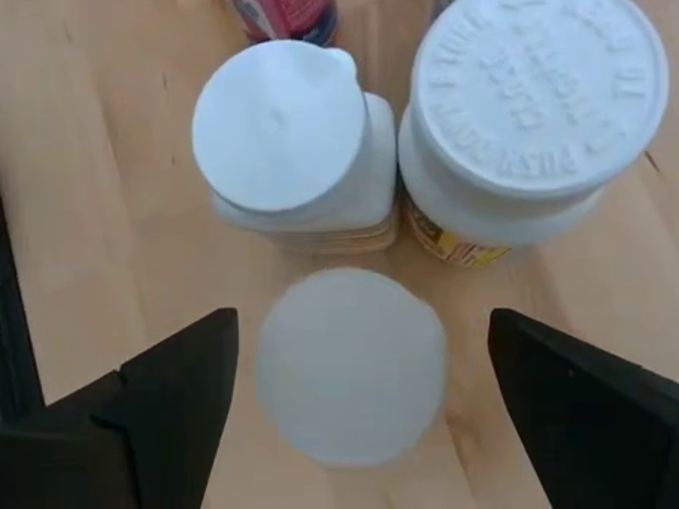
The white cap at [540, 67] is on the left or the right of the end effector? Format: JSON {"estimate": "right"}
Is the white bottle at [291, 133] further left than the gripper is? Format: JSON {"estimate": true}
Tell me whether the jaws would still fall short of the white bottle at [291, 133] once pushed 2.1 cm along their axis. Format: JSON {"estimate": false}
